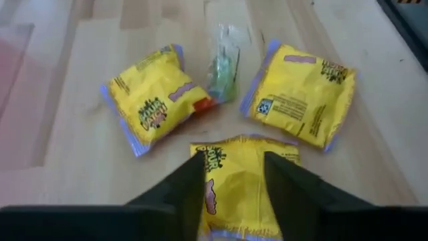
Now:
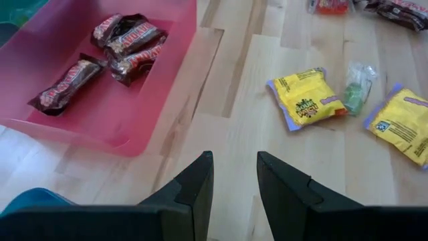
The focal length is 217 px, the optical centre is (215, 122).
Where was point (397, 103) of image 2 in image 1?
[277, 67]
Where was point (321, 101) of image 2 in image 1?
[170, 97]
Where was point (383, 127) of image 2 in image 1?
[266, 107]
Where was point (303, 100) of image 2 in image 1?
[146, 102]
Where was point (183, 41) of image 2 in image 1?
out of view
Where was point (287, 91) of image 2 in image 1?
[127, 94]
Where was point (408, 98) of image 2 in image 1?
[288, 57]
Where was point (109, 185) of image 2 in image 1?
out of view
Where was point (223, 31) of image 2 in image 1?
[31, 26]
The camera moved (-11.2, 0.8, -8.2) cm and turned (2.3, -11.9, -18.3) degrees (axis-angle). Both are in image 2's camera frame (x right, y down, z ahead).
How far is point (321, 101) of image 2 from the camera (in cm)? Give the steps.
In image 1: (170, 97)
Lens distortion: small
Corrected for the turn = (170, 97) rotated by (-2.3, 11.9, 18.3) degrees = (224, 101)
Parallax in x = 224 − 321 = -97 px
Pixels from centre = 224 − 215 = 9 px
Depth = (focal length × move right − pixels from centre × move ahead) / parallax = (217 × (-11.2) − 9 × (-8.2)) / (-97) = (-2430.4 − (-73.8)) / (-97) = -2356.6 / (-97) = 24.3 cm
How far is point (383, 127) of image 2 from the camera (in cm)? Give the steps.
In image 1: (266, 107)
Lens distortion: small
Corrected for the turn = (266, 107) rotated by (-2.3, 11.9, 18.3) degrees = (317, 140)
Parallax in x = 317 − 383 = -66 px
Pixels from centre = 317 − 215 = 102 px
Depth = (focal length × move right − pixels from centre × move ahead) / parallax = (217 × (-11.2) − 102 × (-8.2)) / (-66) = (-2430.4 − (-836.4)) / (-66) = -1594 / (-66) = 24.2 cm
